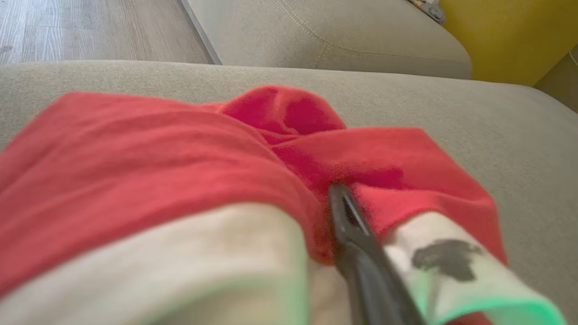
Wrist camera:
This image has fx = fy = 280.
how far away is the seat at [571, 181] from the camera in this shot
a. 61.4 cm
b. 33.3 cm
c. 113.2 cm
d. 18.1 cm
Answer: b. 33.3 cm
How far away from the viewer does the surface at [512, 0] sit?
a. 66.3 cm
b. 34.0 cm
Answer: a. 66.3 cm
Work out whether the surface at [521, 259] or the surface at [31, 29] is the more distant one.
a. the surface at [31, 29]
b. the surface at [521, 259]
Answer: a. the surface at [31, 29]
Depth-wise, the surface at [557, 270] or the surface at [356, 30]: which comes first?
a. the surface at [356, 30]
b. the surface at [557, 270]
Answer: b. the surface at [557, 270]
I need to know if the surface at [388, 37] is closer than 23 cm to the camera.
a. Yes
b. No
Answer: b. No
Give me the range from the camera to the surface at [515, 66].
a. 75.0 cm
b. 43.4 cm
c. 129.6 cm
d. 223.9 cm
Answer: a. 75.0 cm
